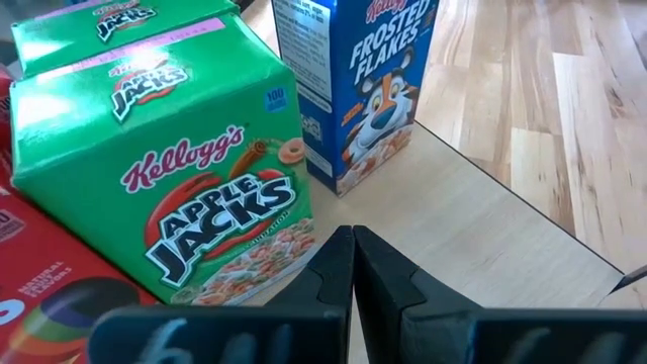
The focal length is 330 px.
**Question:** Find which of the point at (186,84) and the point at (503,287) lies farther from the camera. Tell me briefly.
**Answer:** I'd go with the point at (503,287).

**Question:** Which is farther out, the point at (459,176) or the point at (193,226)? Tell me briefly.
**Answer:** The point at (459,176), I'd say.

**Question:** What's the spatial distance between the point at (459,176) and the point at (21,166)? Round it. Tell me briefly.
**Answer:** Somewhere around 21 cm.

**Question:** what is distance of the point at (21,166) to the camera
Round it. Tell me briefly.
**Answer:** Maybe 7 cm.

